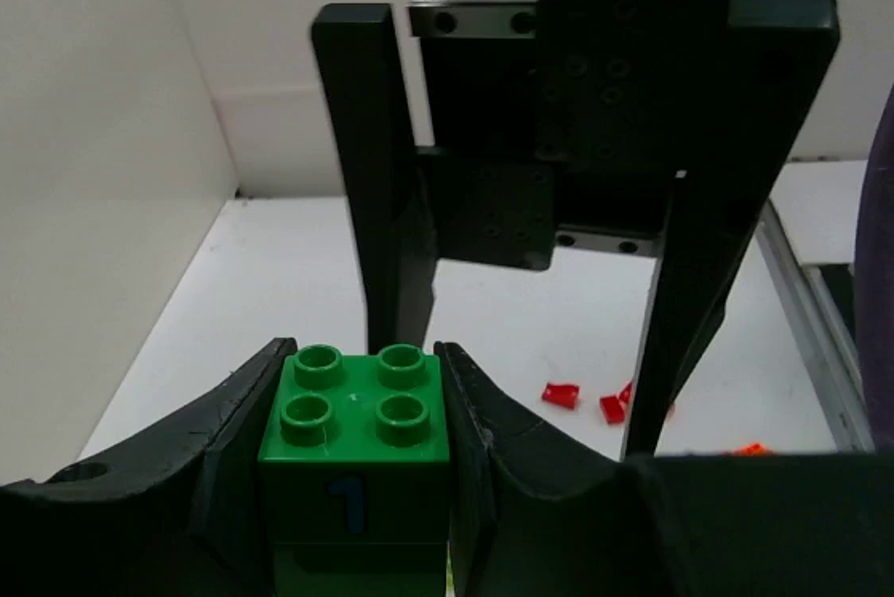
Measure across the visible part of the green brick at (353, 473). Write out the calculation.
Actual size ~ 3.4 cm
Endpoints: (352, 356), (355, 541)
Size in the image = sqrt((355 - 352)**2 + (541 - 356)**2) = 185 px
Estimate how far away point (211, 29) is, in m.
0.81
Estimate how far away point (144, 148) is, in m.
0.73
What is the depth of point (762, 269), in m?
0.68
